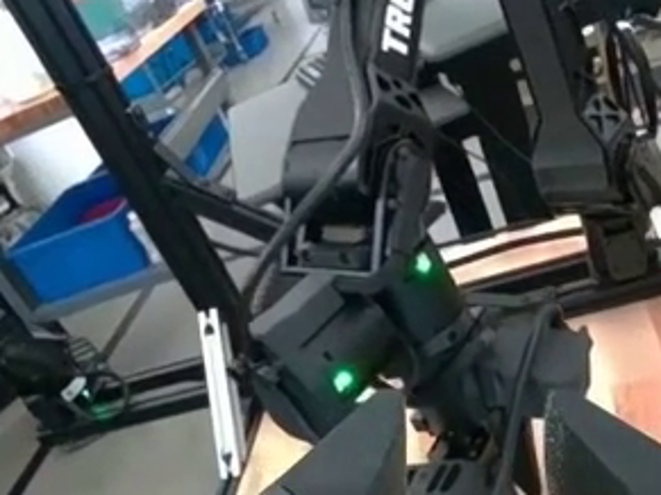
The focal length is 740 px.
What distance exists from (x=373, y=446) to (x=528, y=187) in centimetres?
99.6

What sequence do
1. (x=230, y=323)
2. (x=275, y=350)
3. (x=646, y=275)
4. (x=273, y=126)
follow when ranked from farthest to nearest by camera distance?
(x=273, y=126) → (x=230, y=323) → (x=646, y=275) → (x=275, y=350)

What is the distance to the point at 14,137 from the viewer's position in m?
2.110

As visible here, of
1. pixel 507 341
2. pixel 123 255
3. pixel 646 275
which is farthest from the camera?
pixel 123 255

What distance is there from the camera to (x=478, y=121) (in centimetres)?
105.6

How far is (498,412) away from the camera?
40.7 centimetres

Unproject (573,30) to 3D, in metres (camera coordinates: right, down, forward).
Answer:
(0.175, -0.155, 0.519)

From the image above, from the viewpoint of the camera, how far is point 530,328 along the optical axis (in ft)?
1.360

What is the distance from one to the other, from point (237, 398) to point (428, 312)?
0.325m

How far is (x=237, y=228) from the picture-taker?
64.8cm

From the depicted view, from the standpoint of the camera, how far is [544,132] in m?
0.558

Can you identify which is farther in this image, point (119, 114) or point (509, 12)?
point (119, 114)

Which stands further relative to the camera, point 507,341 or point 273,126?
point 273,126

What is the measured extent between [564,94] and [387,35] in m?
0.197

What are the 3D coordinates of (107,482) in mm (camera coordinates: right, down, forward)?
(-661, 706, 2212)

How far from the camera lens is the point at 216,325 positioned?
2.262 feet

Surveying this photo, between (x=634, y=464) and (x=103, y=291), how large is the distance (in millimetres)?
2494

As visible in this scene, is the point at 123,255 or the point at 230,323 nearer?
the point at 230,323

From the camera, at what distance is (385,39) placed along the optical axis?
0.393m

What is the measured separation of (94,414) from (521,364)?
0.554 metres

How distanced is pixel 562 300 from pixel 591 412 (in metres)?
0.567

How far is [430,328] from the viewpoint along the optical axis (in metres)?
0.404

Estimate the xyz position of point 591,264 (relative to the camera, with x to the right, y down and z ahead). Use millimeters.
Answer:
(238, 15, 643)
